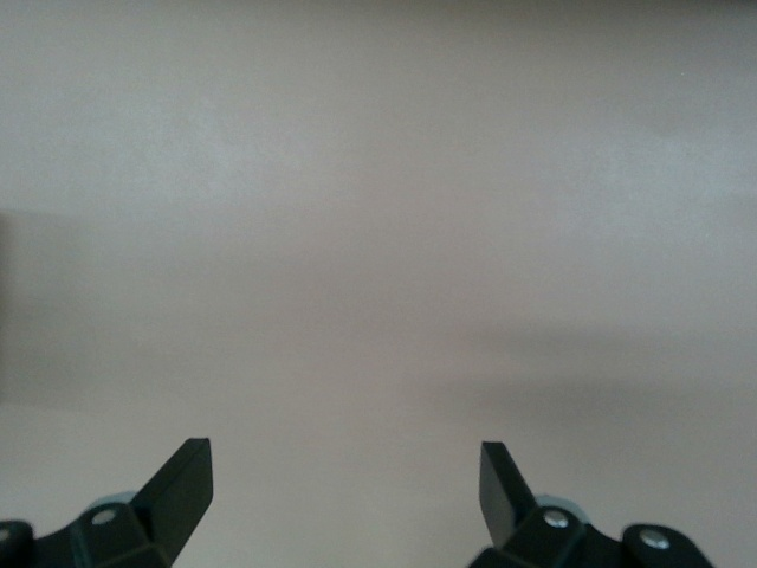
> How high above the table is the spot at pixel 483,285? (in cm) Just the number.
0.0
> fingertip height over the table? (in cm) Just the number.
40.8
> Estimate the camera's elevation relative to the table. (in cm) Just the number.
56.2
